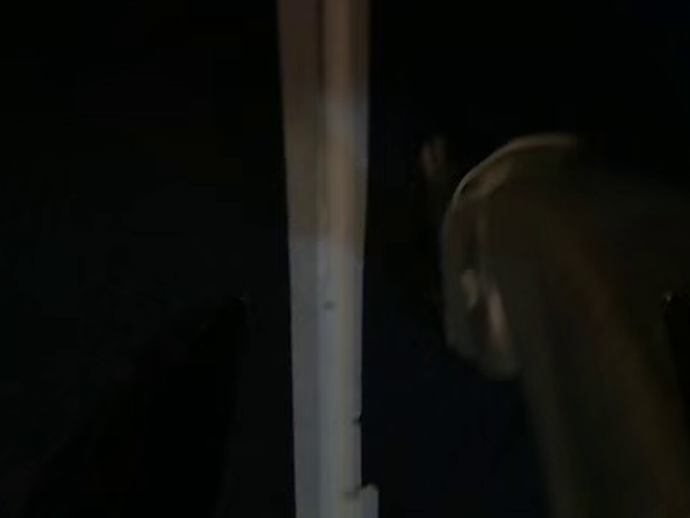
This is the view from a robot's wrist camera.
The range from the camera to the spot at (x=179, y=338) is 4 inches.
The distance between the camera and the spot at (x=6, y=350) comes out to 22 inches.
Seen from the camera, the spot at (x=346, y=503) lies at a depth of 23 inches.
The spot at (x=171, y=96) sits 20 inches from the camera.
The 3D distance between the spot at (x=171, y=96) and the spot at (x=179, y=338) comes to 17 inches.
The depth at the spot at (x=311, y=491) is 22 inches.
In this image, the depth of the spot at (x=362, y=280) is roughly 21 inches.
